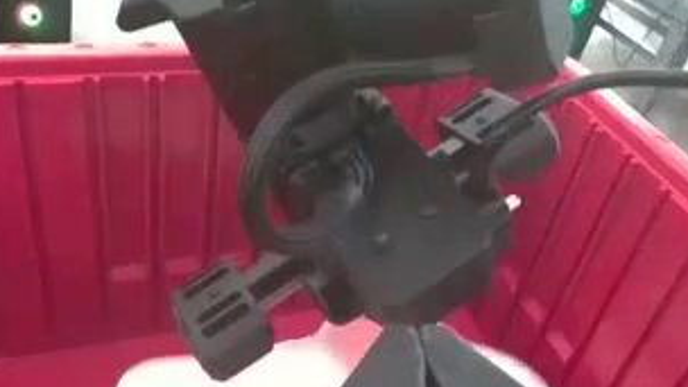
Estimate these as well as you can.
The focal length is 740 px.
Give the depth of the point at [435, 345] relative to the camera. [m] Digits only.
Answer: 0.100
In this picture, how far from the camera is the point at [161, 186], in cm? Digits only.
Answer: 42.1
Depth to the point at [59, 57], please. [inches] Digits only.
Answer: 14.4
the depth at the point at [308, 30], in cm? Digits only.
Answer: 25.7
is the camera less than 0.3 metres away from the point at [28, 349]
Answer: no
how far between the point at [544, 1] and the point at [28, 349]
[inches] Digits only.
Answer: 14.3
